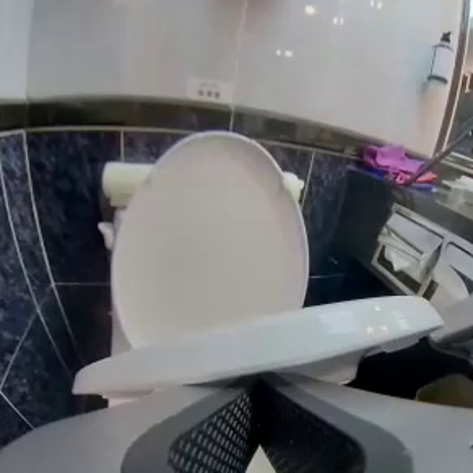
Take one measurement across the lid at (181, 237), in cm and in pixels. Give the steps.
Real size: about 31.9 cm
Opposite edges: (114, 254), (298, 208)
Apparent size = sqrt((298 - 114)^2 + (254 - 208)^2) = 190 px
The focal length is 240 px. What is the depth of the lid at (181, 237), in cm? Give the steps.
Distance = focal length * real size / apparent size = 240 * 31.9 / 190 = 40.3 cm
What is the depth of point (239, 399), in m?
0.085
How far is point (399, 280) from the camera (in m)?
0.513
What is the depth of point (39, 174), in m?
0.443
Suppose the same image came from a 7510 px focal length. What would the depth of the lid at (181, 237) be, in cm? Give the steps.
Distance = focal length * real size / apparent size = 7510 * 31.9 / 190 = 1260.9 cm
